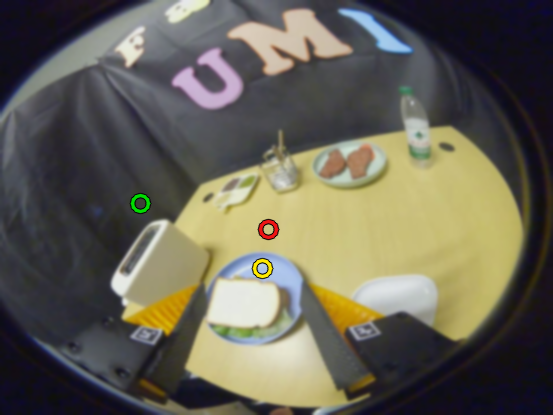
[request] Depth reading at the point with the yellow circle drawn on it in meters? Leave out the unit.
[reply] 0.337
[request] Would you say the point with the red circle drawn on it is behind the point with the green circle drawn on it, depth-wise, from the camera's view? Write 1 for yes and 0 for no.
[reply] 0
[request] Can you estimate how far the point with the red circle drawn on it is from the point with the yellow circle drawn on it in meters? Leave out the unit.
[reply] 0.120
